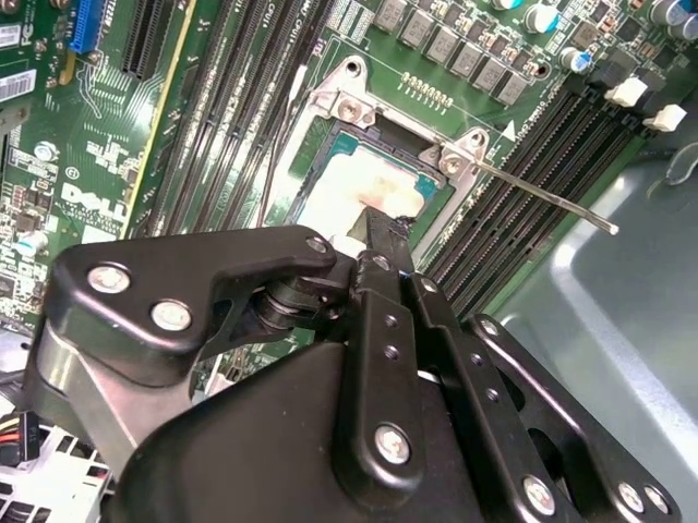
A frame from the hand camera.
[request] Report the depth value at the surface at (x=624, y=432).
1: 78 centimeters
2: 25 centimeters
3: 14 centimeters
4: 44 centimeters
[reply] 3: 14 centimeters
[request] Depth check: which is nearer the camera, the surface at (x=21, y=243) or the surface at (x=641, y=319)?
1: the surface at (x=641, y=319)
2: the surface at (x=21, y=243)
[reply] 1: the surface at (x=641, y=319)
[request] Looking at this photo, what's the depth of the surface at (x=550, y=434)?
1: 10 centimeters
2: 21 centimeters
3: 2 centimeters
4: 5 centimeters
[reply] 1: 10 centimeters
